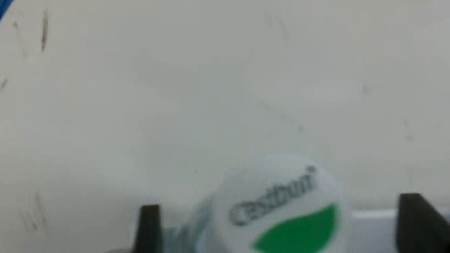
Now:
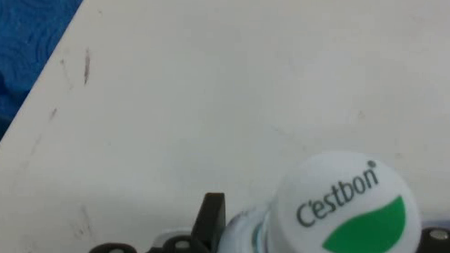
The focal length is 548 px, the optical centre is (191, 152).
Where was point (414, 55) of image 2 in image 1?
[425, 20]
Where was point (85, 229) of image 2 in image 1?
[38, 223]
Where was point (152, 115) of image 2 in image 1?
[121, 88]
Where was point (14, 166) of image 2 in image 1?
out of view
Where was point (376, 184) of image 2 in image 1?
moved
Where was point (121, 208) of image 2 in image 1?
[82, 198]
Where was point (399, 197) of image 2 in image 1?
moved
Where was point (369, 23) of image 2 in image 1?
out of view
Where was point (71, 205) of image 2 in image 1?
[22, 194]
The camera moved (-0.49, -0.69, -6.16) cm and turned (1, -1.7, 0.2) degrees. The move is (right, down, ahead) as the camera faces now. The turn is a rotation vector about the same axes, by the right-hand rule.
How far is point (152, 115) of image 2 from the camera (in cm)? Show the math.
Match in image 1: (121, 88)
Lens distortion: small
Corrected for the turn = (121, 88) rotated by (-1, 1.7, -0.2) degrees = (137, 98)
Parallax in y = 98 - 115 = -17 px
Pixels from centre = 98 - 152 = -54 px
Depth = (focal length · move down - pixels from centre · move ahead) / parallax = (548 · (-0.69) - (-54) · (-6.16)) / (-17) = (-378.12 - 332.64) / (-17) = -710.76 / (-17) = 41.8 cm
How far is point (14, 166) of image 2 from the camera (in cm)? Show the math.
Match in image 1: out of view, so can't triangulate
Estimated depth ≈ 41.1 cm
